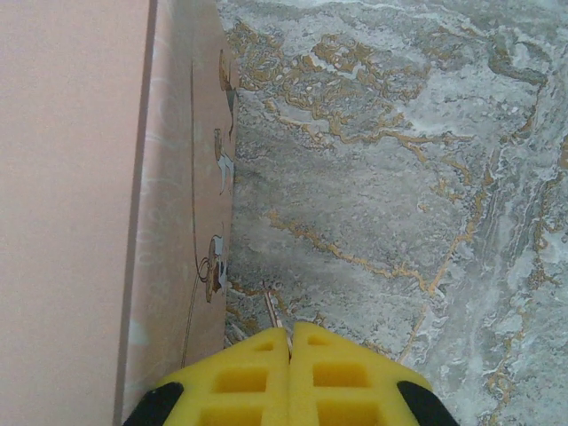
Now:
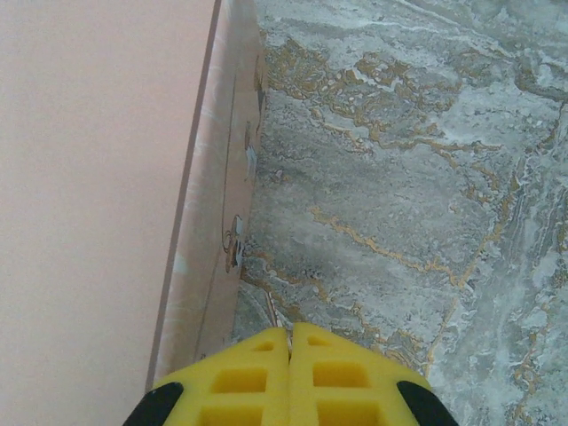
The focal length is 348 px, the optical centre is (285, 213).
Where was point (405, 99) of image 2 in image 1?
[368, 87]
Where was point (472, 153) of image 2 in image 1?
[442, 145]
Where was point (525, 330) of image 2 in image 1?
[500, 336]
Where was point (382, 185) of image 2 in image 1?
[345, 184]
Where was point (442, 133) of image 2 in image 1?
[409, 124]
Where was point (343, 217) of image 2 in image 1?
[302, 221]
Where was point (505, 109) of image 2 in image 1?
[478, 95]
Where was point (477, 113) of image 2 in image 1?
[447, 100]
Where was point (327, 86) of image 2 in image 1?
[281, 75]
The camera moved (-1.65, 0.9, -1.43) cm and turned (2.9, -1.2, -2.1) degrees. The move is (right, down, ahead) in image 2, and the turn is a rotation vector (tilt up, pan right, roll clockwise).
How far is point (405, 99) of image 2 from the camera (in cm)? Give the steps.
In image 1: (368, 87)
Lens distortion: small
Without the rotation = (368, 87) rotated by (-2.9, 1.2, 2.1) degrees = (378, 109)
Parallax in x = 378 - 405 = -27 px
Pixels from centre = 378 - 285 = 93 px
Depth = (focal length · move right - pixels from centre · move ahead) / parallax = (348 · (-1.65) - 93 · (-1.43)) / (-27) = (-574.2 - (-132.99)) / (-27) = -441.21 / (-27) = 16.3 cm
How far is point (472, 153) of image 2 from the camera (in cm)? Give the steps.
In image 1: (442, 145)
Lens distortion: small
Without the rotation = (442, 145) rotated by (-2.9, 1.2, 2.1) degrees = (452, 168)
Parallax in x = 452 - 472 = -20 px
Pixels from centre = 452 - 285 = 167 px
Depth = (focal length · move right - pixels from centre · move ahead) / parallax = (348 · (-1.65) - 167 · (-1.43)) / (-20) = (-574.2 - (-238.81)) / (-20) = -335.39 / (-20) = 16.8 cm
